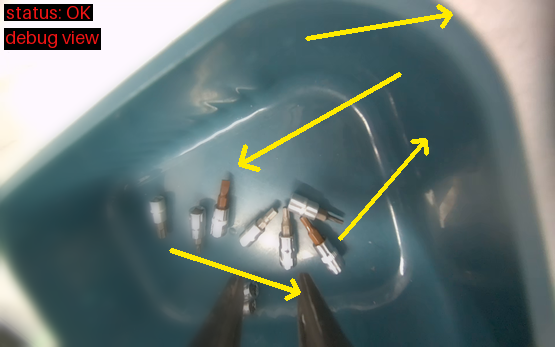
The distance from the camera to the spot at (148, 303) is 17.9 centimetres.
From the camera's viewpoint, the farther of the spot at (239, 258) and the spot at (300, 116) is the spot at (239, 258).
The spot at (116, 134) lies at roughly 9.6 centimetres from the camera.
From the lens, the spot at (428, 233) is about 10.7 centimetres away.
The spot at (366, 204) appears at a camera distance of 11.3 centimetres.
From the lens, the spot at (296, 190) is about 12.2 centimetres away.
